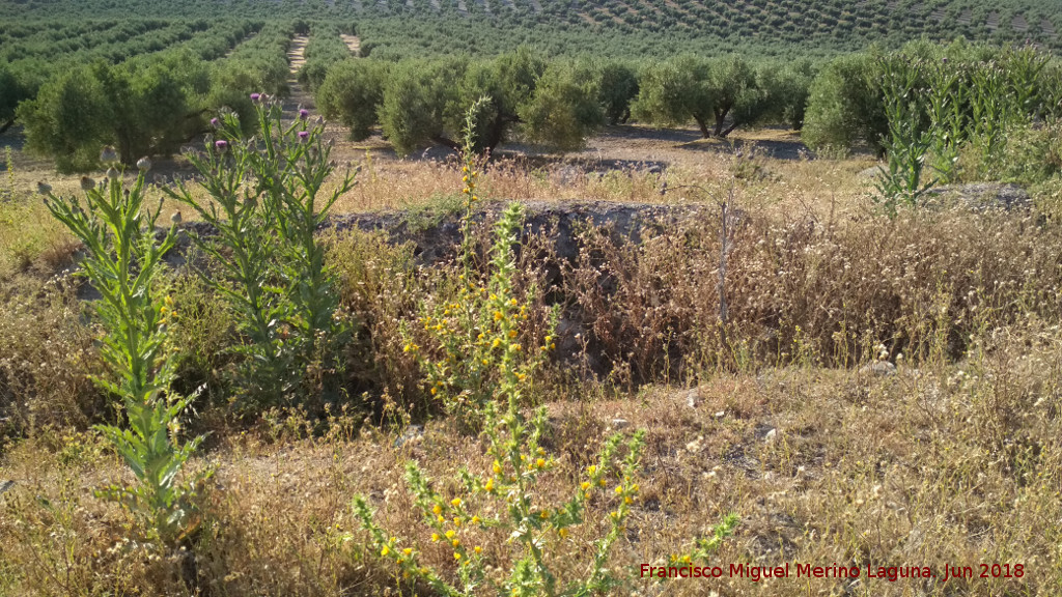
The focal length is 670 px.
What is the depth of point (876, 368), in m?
3.582
